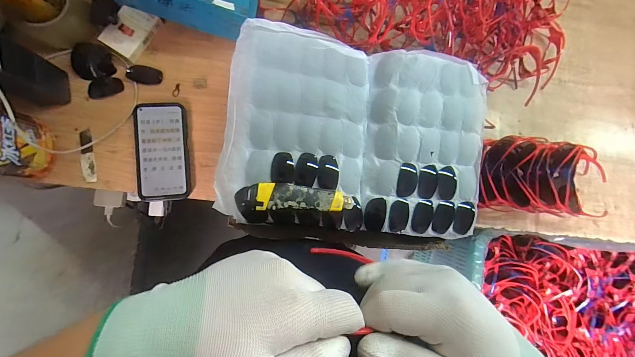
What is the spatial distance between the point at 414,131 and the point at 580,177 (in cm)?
48.7

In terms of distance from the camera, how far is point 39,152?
1.396 ft

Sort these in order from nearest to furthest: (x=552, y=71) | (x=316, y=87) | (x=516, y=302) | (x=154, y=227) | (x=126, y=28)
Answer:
(x=316, y=87) → (x=126, y=28) → (x=552, y=71) → (x=516, y=302) → (x=154, y=227)

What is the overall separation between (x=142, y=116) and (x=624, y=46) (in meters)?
1.032

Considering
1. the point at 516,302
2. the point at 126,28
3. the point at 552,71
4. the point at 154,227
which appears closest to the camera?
the point at 126,28

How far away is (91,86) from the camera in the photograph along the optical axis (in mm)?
485

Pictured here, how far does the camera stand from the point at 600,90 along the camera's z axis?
0.654m

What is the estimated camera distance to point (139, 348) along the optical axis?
148 mm

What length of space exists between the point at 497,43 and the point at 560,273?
64.5cm

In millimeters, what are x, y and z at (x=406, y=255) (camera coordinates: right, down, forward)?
(339, 295, 1088)

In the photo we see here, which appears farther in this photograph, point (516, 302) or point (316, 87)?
point (516, 302)

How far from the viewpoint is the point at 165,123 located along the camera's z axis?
0.487 metres

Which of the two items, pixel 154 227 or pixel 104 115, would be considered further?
pixel 154 227

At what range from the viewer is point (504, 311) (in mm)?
634

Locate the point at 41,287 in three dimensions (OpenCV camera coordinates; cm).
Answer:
(-62.1, 24.4, 64.0)

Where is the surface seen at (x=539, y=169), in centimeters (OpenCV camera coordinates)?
(43.0, -1.7, 55.2)

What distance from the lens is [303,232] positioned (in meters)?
0.515

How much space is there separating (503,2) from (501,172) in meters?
0.297

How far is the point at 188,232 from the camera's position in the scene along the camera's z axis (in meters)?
1.209

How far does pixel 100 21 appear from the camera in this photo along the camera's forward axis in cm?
48.2

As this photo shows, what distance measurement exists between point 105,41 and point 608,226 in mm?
1090

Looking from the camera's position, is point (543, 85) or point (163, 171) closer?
point (163, 171)

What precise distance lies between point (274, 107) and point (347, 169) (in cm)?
14.6
